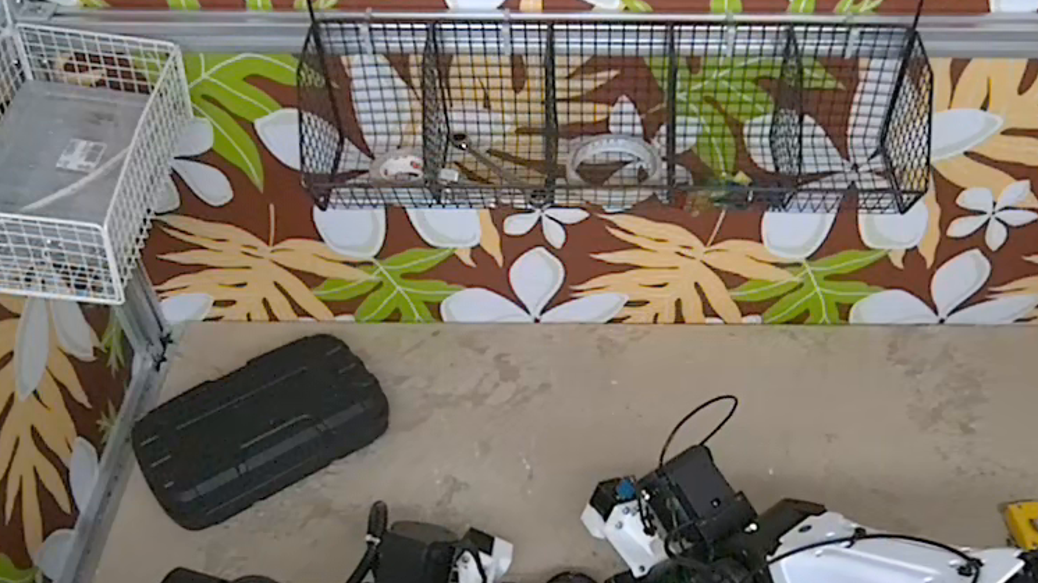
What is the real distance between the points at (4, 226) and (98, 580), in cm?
40.0
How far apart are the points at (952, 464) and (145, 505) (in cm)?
86.1
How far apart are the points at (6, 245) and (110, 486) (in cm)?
42.4
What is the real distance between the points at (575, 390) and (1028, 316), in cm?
57.4
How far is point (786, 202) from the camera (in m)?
0.97
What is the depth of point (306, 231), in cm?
116.1
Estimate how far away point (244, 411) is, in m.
1.07
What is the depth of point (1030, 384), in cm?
122.5
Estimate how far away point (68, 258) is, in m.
0.80
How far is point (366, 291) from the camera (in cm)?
123.6
